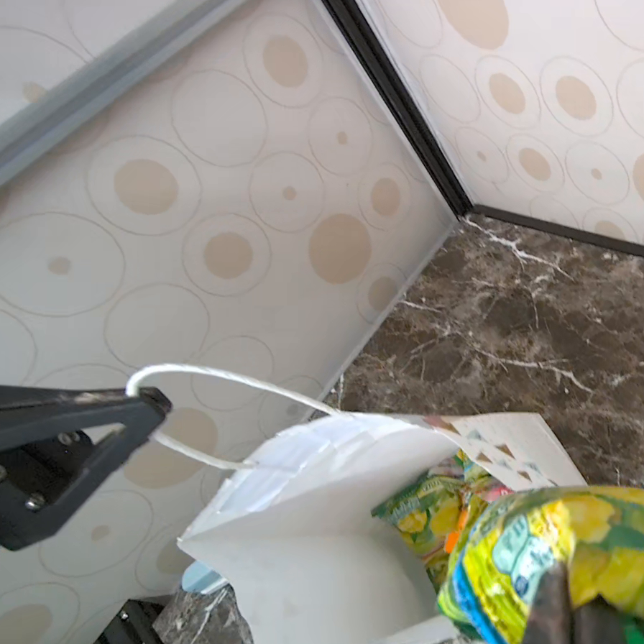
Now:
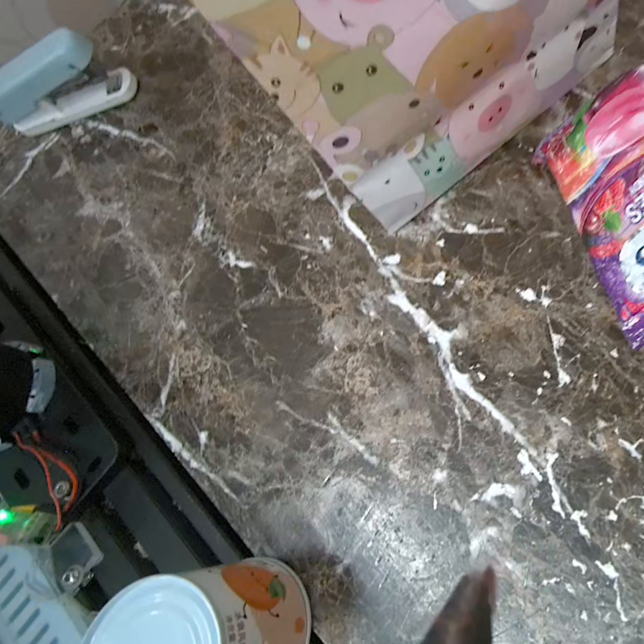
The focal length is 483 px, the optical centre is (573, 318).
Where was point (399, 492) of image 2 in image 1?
out of view
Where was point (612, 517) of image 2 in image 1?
out of view
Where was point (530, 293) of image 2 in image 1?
out of view
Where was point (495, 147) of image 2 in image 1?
hidden
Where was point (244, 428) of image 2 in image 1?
out of view
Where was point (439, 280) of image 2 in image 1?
out of view
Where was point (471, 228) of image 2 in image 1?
hidden
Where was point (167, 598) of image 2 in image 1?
out of view
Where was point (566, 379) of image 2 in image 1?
out of view
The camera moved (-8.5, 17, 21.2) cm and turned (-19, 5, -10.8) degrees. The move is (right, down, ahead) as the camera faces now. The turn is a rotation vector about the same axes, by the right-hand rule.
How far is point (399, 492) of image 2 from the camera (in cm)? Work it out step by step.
Match in image 1: out of view, so can't triangulate
Estimated depth ~ 28.9 cm
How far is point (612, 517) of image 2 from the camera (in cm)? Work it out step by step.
Match in image 1: out of view, so can't triangulate
Estimated depth ~ 27.0 cm
